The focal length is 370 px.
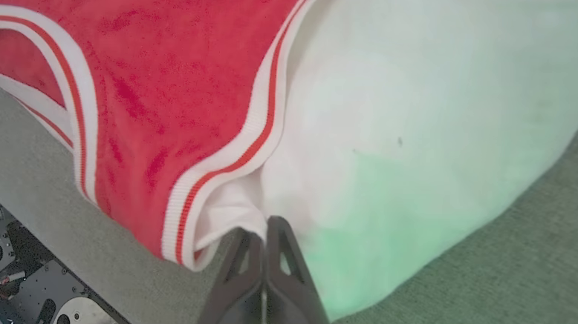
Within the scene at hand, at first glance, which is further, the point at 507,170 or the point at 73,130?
the point at 73,130

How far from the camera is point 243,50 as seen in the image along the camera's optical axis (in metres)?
0.130

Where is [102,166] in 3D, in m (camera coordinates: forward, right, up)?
(0.142, -0.076, -0.002)

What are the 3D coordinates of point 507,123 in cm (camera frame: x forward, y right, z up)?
(10.7, 6.1, 1.1)

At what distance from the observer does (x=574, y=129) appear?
0.108m

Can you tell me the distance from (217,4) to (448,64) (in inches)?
3.24

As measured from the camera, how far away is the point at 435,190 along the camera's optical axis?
111mm

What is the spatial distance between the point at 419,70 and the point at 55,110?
153 millimetres

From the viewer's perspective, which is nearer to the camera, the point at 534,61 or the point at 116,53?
the point at 534,61

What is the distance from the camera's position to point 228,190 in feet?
0.402

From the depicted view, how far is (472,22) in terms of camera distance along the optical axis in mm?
107

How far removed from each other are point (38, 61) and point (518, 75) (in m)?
0.186

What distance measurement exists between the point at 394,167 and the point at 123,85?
0.350 feet

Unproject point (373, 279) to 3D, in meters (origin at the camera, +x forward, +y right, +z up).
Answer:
(0.115, 0.026, -0.036)

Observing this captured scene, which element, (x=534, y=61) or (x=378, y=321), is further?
(x=378, y=321)

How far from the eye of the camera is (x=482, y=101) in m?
0.108

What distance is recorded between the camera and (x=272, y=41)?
0.126 m

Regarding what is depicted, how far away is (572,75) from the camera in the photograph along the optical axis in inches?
4.09

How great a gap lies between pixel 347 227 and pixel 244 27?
0.257 feet

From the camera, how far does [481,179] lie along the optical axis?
0.109 m
